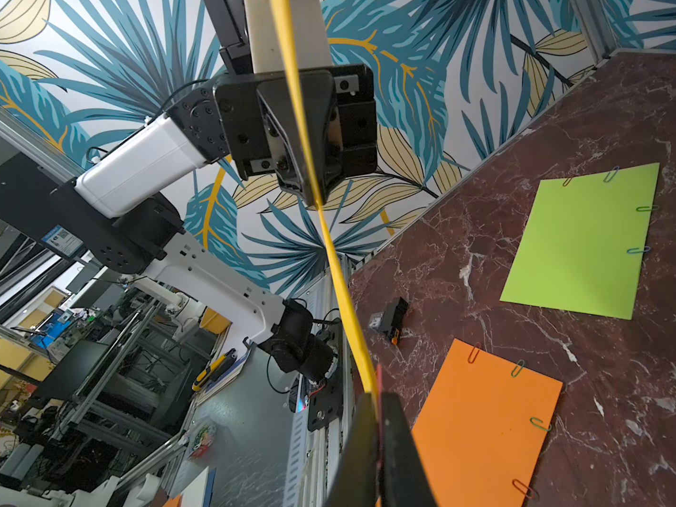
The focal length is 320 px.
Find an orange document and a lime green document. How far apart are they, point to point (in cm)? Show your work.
Orange document: at (481, 429), depth ≈ 35.3 cm
Lime green document: at (576, 269), depth ≈ 39.5 cm
Offset across the image ≈ 20.7 cm
Depth offset = 39.5 − 35.3 = 4.2 cm
Straight-line distance = √(offset across the image² + depth offset²) = √(20.7² + 4.2²) = 21.1 cm
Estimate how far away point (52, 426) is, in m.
1.908
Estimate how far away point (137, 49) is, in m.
0.606
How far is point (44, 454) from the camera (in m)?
1.891
